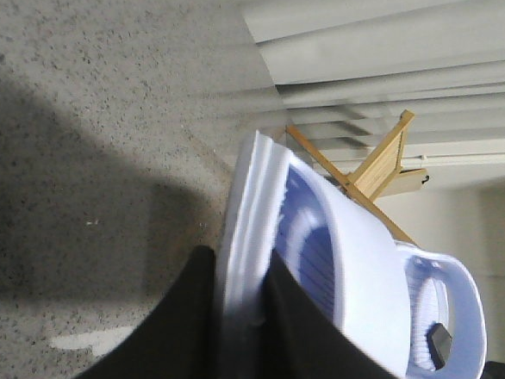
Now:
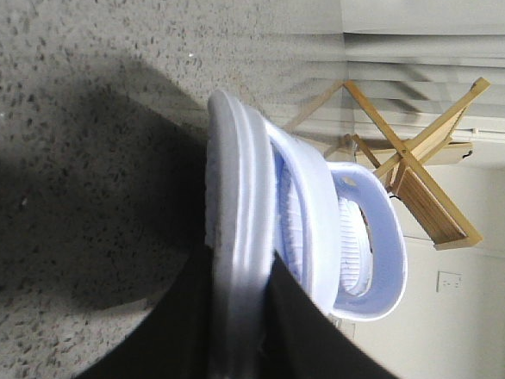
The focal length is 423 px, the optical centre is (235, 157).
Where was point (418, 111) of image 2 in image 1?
[366, 145]
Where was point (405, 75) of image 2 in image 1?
[344, 115]
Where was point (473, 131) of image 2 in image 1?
[422, 157]
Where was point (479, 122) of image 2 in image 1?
[424, 149]
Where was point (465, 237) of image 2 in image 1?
hidden
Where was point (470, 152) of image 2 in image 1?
[428, 177]
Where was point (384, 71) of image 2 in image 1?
[325, 113]
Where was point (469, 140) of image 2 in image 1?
[421, 167]
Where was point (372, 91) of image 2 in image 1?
[319, 133]
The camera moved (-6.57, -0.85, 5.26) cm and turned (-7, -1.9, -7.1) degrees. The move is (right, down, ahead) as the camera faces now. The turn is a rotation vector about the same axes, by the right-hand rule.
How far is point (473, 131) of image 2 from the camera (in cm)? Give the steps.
Match in image 1: (422, 157)
Lens distortion: small
Corrected for the turn = (422, 157) rotated by (7, 1.9, 7.1) degrees = (442, 129)
Parallax in x = 442 − 473 = -31 px
Pixels from centre = 442 − 235 = 207 px
Depth = (focal length × move right − pixels from centre × move ahead) ÷ parallax = (423 × (-6.57) − 207 × 5.26) ÷ (-31) = (-2779.11 − 1088.82) ÷ (-31) = -3867.93 ÷ (-31) = 124.8 cm
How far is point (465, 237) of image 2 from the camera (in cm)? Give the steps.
Match in image 1: hidden, so can't triangulate
Estimated depth ≈ 78.6 cm
